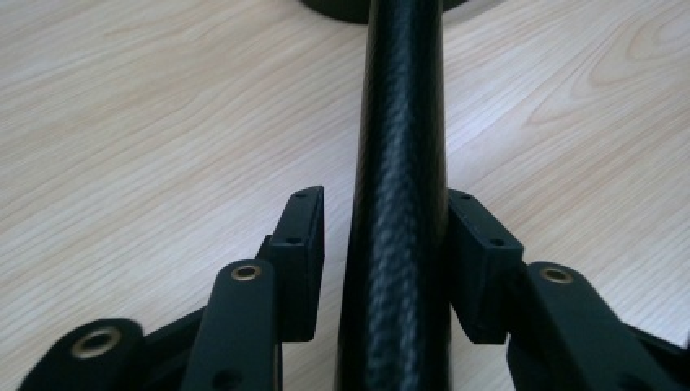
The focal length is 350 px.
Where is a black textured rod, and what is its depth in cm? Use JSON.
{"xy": [394, 320], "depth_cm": 7.2}
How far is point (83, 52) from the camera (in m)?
0.236
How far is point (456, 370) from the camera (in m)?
0.136
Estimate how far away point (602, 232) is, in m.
0.155
